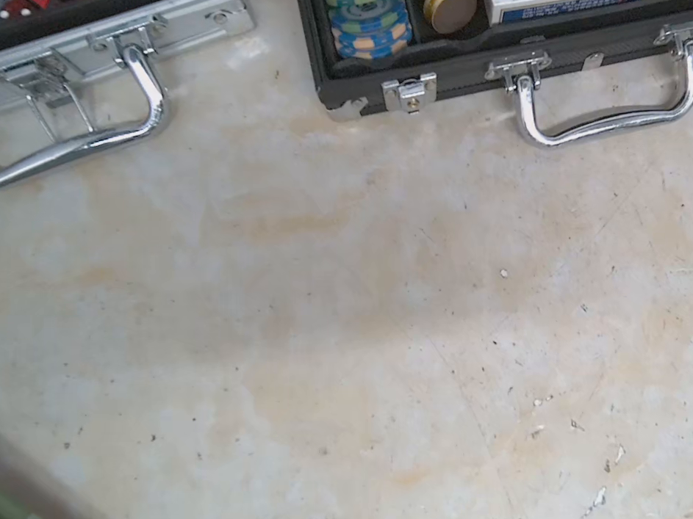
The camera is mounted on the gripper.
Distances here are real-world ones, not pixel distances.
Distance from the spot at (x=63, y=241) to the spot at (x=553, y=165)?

246 mm.

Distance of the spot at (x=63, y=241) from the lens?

277 mm.

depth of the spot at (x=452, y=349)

239 mm.

